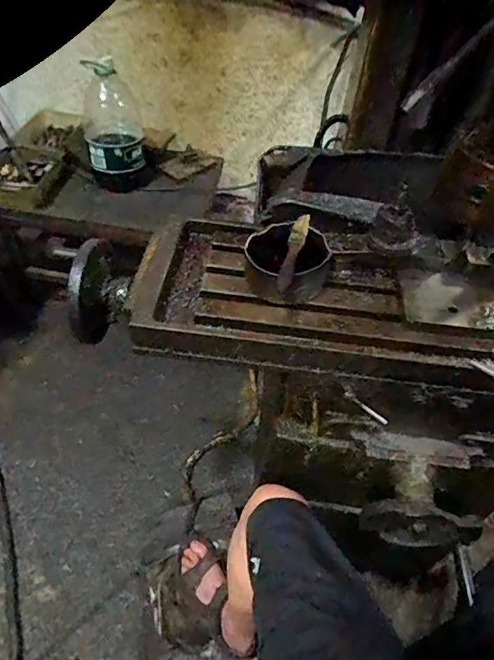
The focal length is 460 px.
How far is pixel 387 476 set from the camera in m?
0.68

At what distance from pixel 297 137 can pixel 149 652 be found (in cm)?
165.3

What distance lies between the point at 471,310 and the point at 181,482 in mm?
998

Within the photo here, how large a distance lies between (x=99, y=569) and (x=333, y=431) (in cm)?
83.5

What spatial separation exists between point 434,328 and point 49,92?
1867mm

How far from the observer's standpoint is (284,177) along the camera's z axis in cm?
89.6

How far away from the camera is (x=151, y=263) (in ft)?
2.17

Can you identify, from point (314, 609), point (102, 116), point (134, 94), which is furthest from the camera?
point (134, 94)

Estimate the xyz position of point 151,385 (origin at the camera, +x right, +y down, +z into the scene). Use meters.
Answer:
(-0.313, 0.182, 1.519)

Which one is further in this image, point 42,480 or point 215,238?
point 42,480

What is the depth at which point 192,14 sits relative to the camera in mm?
1479

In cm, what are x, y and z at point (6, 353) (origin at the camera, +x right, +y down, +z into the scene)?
(-82.0, 8.0, 158.4)

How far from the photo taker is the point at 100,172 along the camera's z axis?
1446 millimetres

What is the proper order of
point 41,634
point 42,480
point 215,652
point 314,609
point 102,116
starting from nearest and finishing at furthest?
point 314,609 → point 215,652 → point 41,634 → point 42,480 → point 102,116

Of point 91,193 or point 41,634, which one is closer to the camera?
point 41,634

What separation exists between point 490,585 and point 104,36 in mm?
1919

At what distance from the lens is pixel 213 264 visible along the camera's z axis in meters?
0.65

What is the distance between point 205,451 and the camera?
1.41m

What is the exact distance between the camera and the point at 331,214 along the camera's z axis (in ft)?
2.43

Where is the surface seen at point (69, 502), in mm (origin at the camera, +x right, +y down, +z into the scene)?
(-495, 480, 1294)

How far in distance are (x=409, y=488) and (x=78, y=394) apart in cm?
117.0

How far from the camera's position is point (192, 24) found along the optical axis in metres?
1.50
